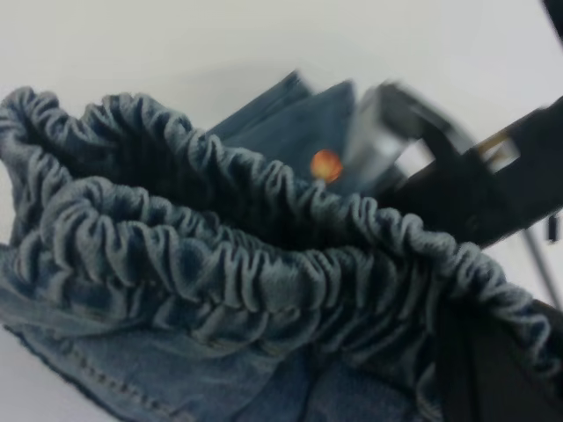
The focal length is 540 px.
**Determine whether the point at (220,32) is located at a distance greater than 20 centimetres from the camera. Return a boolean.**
true

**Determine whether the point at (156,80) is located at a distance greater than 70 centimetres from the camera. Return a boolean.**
false

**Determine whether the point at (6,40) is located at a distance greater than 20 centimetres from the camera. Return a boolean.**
true

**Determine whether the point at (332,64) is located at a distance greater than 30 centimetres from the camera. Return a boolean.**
true

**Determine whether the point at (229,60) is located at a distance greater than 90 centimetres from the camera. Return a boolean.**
false

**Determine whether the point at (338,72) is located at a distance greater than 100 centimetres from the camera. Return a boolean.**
false

